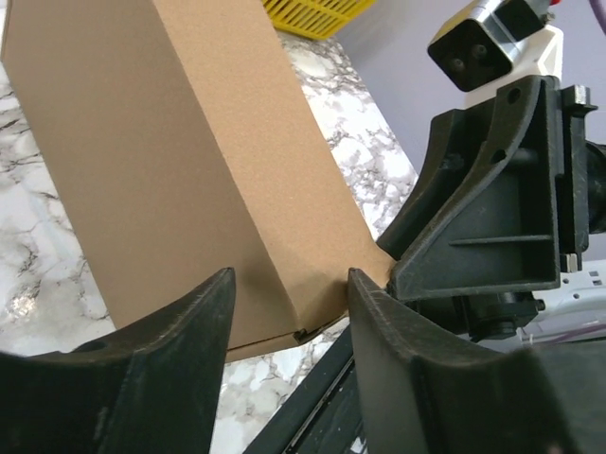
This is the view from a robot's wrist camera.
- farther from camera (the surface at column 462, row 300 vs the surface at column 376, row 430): the surface at column 462, row 300
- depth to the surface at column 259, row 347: 16.0 centimeters
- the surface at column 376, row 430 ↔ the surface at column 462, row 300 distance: 39.7 centimeters
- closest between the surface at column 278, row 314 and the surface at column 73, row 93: the surface at column 278, row 314
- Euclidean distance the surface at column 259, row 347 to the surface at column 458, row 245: 9.7 centimeters
